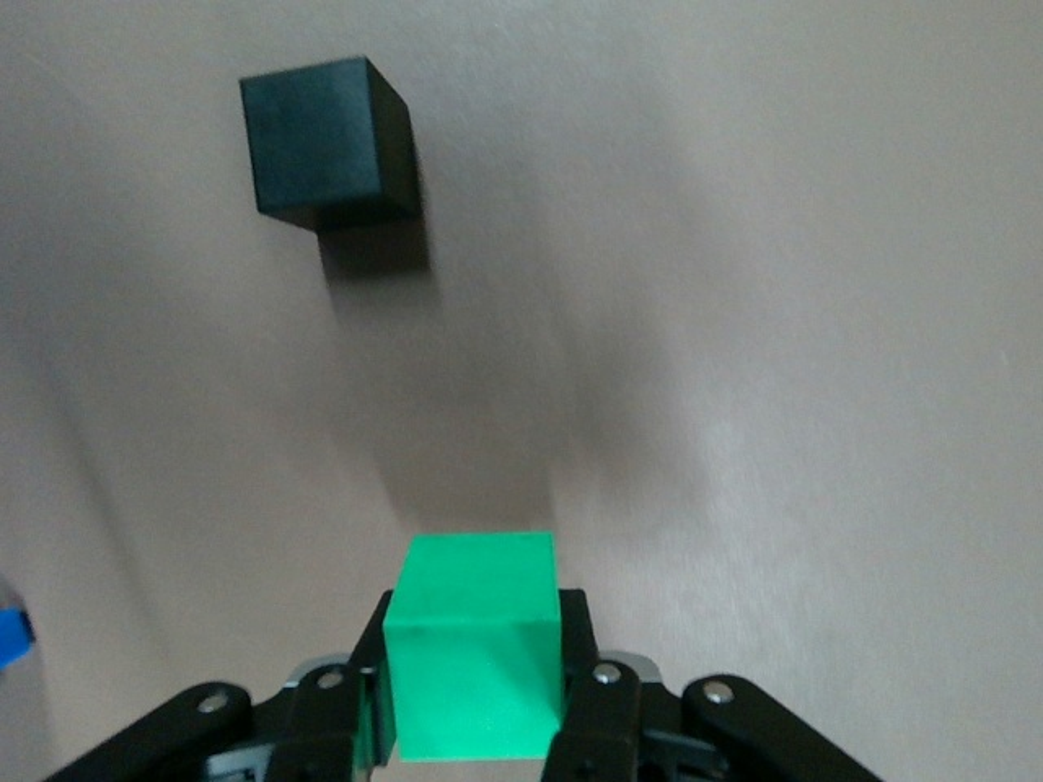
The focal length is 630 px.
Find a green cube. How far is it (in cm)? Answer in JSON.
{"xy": [473, 623], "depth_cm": 12.1}
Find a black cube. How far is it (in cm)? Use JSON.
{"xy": [328, 126], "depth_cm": 15.8}
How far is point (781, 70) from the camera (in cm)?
17.6
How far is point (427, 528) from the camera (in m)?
0.203
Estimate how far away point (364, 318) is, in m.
0.197
